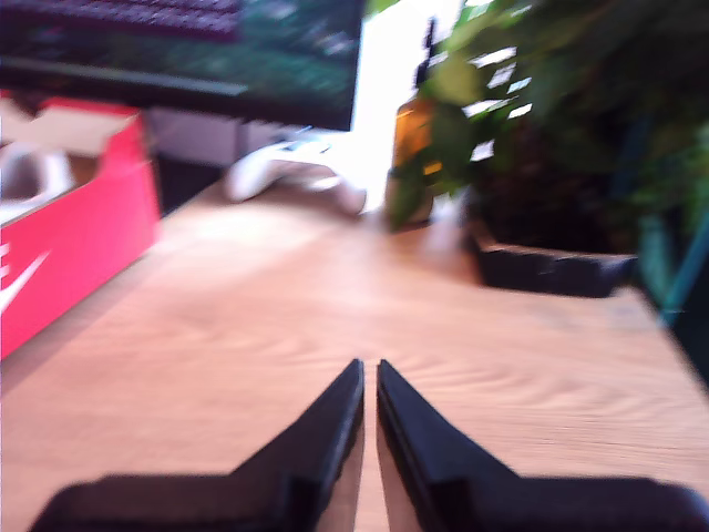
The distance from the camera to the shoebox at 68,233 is 337 millimeters.
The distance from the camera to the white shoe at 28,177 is 356 millimeters.
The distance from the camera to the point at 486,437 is 292 millimeters.
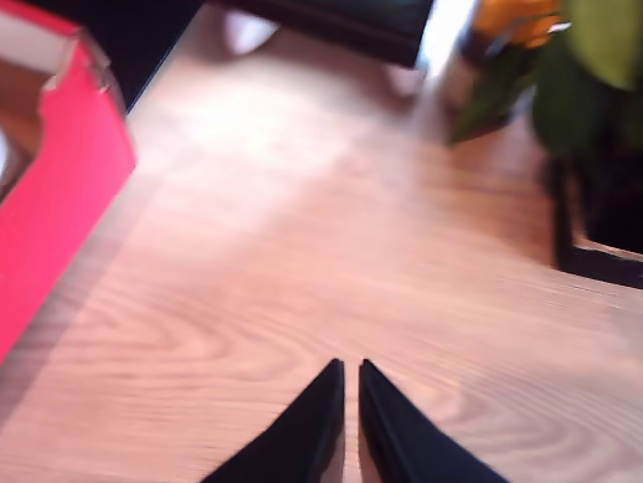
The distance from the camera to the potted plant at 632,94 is 281 millimeters.
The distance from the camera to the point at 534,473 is 305 millimeters.
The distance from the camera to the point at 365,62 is 444 millimeters.
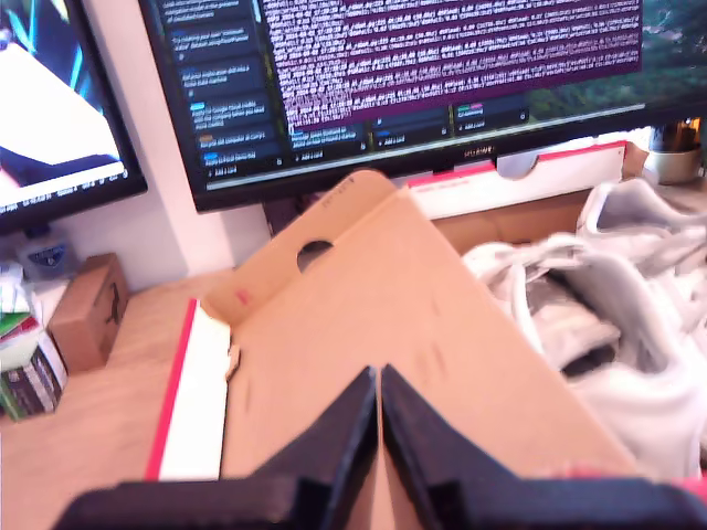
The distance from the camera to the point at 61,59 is 440 millimeters.
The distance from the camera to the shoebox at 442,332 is 256 millimeters.
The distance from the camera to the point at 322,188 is 483 millimeters.
